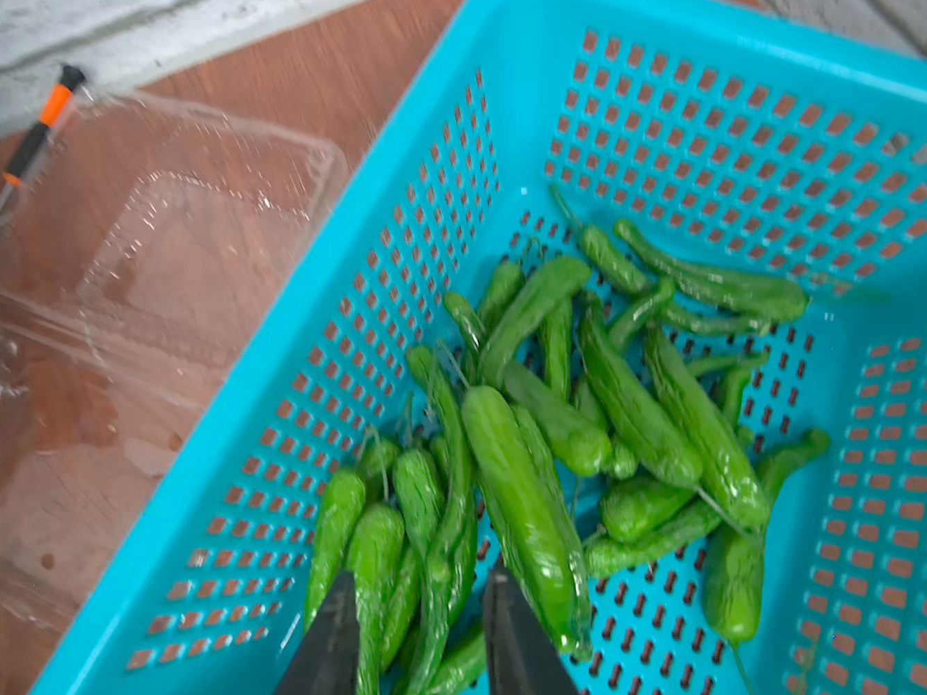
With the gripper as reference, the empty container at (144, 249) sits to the left.
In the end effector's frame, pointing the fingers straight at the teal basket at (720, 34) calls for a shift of 109 millimetres to the right and 106 millimetres up.
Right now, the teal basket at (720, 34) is 213 millimetres from the gripper tips.
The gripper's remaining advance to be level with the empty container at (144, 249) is 223 millimetres.
